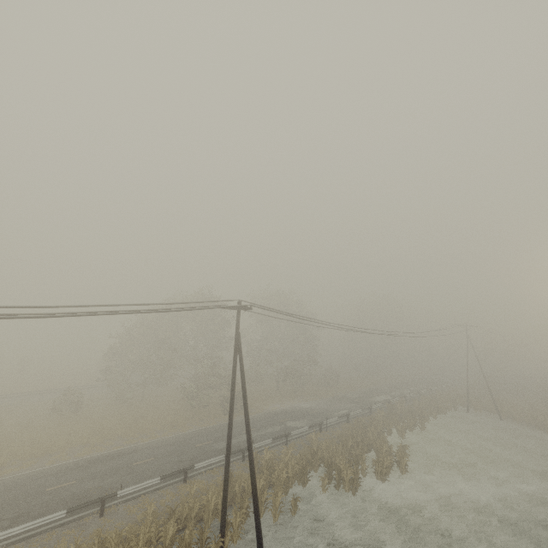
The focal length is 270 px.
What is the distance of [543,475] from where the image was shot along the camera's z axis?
2300 cm

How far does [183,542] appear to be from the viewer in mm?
13258

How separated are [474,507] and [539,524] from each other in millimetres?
3314

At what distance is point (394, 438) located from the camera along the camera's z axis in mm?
29453

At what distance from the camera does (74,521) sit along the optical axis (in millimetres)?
14977

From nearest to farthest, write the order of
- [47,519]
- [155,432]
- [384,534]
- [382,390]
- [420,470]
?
1. [47,519]
2. [384,534]
3. [420,470]
4. [155,432]
5. [382,390]

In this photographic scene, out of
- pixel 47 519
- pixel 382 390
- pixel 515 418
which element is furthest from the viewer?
pixel 382 390

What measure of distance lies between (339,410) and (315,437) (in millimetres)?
12132

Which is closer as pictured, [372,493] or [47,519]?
[47,519]

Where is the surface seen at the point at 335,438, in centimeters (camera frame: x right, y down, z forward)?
(585, 1576, 2620)

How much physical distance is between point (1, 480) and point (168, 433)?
11864 mm

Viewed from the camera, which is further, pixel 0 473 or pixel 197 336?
pixel 197 336

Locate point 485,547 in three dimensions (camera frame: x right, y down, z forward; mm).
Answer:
(11591, 15023, 15047)

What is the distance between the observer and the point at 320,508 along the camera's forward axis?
17.5 m

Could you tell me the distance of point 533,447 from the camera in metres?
28.4

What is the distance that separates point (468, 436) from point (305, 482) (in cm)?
2316

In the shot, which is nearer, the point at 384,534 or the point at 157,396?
the point at 384,534

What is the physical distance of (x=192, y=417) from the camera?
104 feet

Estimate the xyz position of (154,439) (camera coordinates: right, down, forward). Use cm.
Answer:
(-1108, 1537, 2542)
